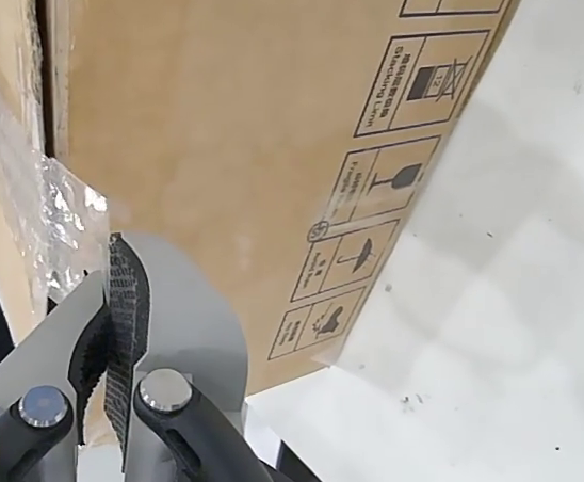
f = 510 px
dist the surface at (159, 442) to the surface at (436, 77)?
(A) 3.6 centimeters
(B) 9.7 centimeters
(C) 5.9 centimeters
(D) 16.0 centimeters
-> D
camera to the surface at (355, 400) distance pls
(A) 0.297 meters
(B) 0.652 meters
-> A
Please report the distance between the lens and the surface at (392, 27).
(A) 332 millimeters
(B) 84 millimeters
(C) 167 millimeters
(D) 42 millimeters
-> C
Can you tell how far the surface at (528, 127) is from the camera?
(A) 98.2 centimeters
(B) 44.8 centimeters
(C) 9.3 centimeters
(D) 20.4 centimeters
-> D
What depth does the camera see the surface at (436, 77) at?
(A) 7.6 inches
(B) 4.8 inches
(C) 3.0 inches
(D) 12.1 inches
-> A
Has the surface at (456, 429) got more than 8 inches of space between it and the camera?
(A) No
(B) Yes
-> B
